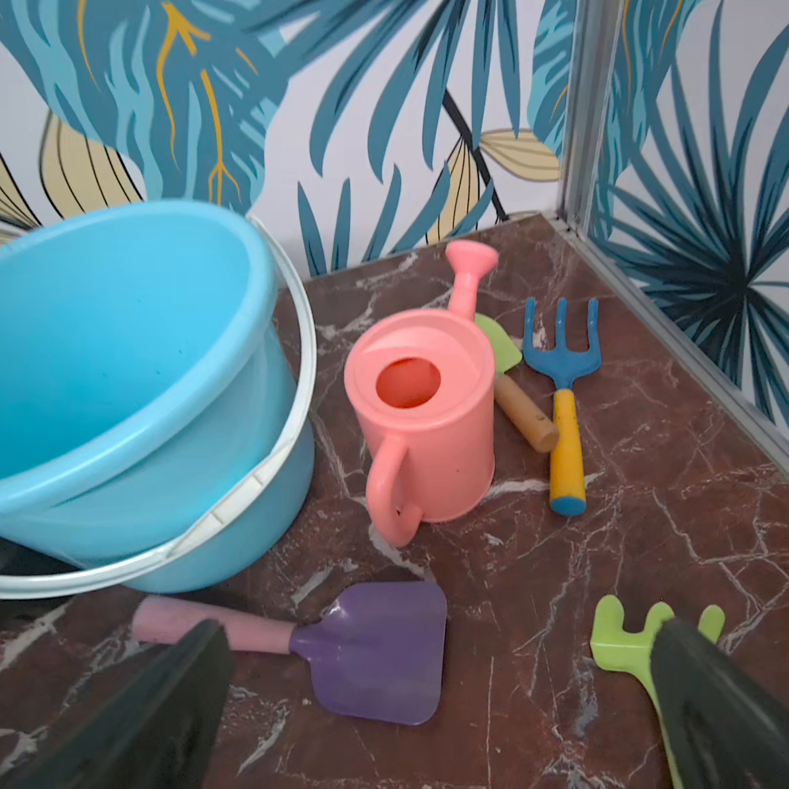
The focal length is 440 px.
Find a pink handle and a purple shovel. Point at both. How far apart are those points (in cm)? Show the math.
Pink handle: pixel (167, 617), depth ~ 28.5 cm
Purple shovel: pixel (373, 647), depth ~ 28.2 cm
Gap in the image plane ~ 13.4 cm
Depth gap = 28.5 - 28.2 = 0.3 cm
Total distance = sqrt(gap in the image plane**2 + depth gap**2) = sqrt(13.4**2 + 0.3**2) = 13.4 cm
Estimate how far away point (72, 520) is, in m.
0.21
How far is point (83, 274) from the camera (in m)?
0.31
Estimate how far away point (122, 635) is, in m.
0.31
